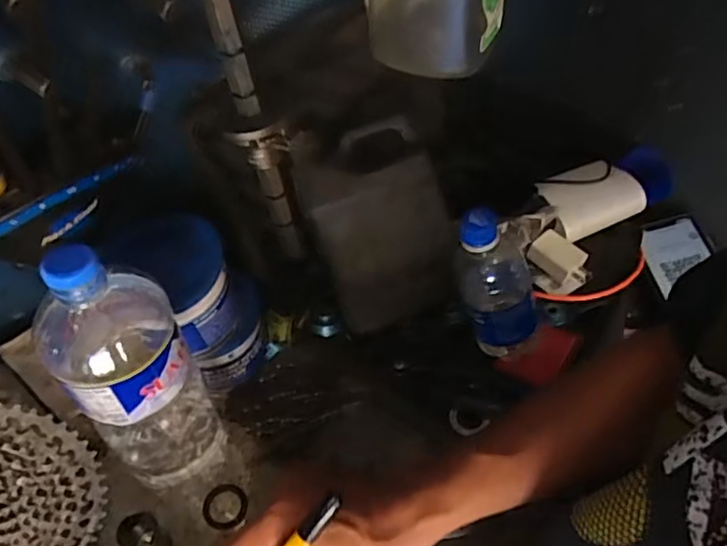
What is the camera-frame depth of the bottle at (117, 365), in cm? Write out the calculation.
Opposite edges: (67, 244), (171, 484)
True span across the line of sight ≈ 20.0 cm
Apparent span = √((171 - 67)² + (484 - 244)²) = 262 px
Focal length ≈ 620 px
Distance from the camera = focal length × true span / apparent span = 620 × 20.0 / 262 = 47.3 cm
